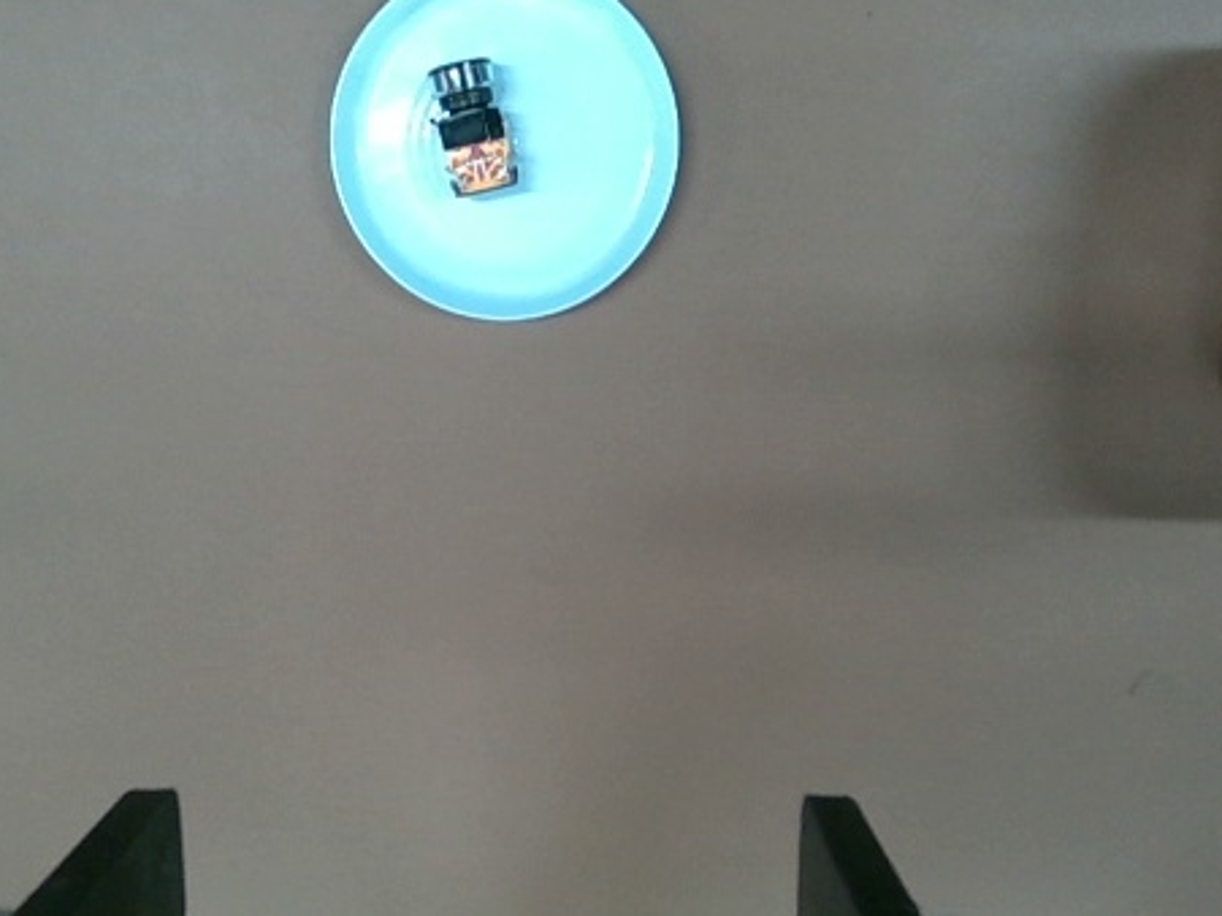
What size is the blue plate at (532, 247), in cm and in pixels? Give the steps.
Real span: about 18.5 cm
Edges: (379, 13), (630, 264)
Span in pixels = sqrt((630 - 379)^2 + (264 - 13)^2) = 355 px
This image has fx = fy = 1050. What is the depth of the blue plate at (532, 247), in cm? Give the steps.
Depth = focal length * real span / span in pixels = 1050 * 18.5 / 355 = 54.7 cm
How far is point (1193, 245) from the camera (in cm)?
57.1
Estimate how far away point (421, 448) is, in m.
0.614
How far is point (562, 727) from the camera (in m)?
0.652
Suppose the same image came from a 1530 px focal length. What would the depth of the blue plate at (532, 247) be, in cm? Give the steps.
Depth = focal length * real span / span in pixels = 1530 * 18.5 / 355 = 79.7 cm
